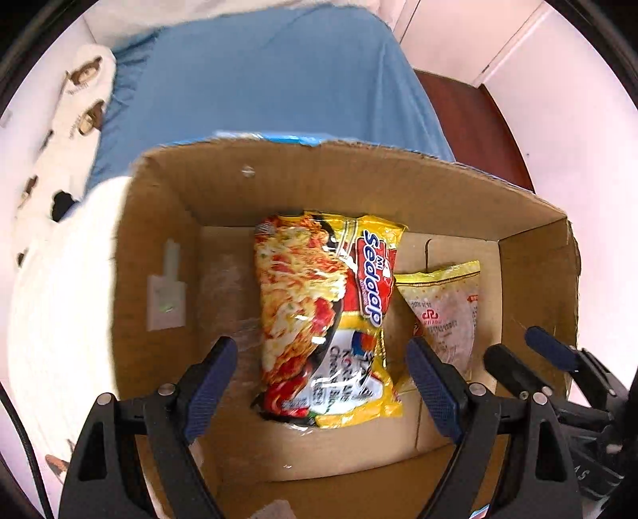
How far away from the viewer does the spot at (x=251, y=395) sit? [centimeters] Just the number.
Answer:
17.7
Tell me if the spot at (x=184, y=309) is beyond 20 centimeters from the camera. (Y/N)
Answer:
N
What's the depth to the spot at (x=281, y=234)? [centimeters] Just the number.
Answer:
16.4
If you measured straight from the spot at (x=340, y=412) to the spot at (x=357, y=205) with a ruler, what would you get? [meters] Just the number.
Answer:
0.147
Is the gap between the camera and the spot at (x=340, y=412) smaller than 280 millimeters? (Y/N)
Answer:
Y
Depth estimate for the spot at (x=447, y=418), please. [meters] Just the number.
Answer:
0.065
